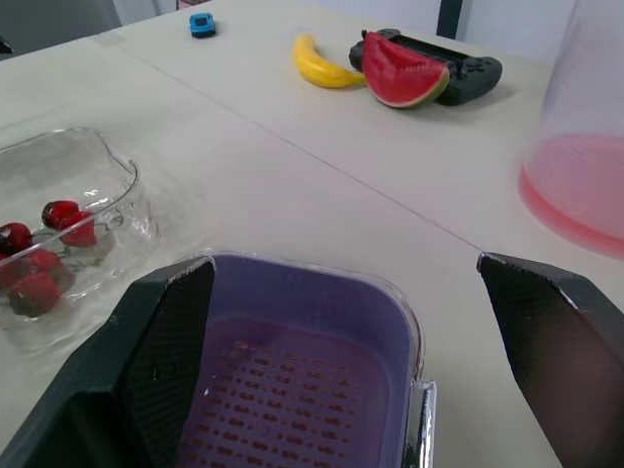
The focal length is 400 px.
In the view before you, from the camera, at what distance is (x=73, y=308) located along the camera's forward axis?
0.307 metres

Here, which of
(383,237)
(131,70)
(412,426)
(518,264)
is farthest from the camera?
(131,70)

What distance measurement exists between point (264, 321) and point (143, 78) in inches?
20.02

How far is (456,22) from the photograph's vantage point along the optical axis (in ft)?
2.540

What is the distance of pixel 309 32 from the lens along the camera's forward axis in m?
0.692

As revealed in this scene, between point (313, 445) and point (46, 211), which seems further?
point (46, 211)

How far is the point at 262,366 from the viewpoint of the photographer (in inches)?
9.66

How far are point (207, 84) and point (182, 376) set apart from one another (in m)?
0.573

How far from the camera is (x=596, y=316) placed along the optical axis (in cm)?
6.3

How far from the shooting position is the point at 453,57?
1.645 feet

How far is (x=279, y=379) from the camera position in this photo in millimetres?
239

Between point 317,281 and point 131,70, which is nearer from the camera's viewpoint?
point 317,281

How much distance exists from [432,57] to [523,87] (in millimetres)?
124

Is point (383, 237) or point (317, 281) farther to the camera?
point (383, 237)

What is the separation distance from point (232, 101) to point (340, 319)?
39.8cm

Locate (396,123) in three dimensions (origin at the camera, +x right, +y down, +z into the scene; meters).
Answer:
(0.101, -0.130, 0.469)

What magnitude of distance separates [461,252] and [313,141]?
21.7 centimetres

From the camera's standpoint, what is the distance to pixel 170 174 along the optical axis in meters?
0.422

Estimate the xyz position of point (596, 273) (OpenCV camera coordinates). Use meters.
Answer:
(0.213, 0.030, 0.293)

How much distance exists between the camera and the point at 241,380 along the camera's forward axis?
241mm

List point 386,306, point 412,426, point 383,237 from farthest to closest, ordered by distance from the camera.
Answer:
point 383,237
point 386,306
point 412,426

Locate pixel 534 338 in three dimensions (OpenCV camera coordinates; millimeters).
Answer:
(44, 20, 77)
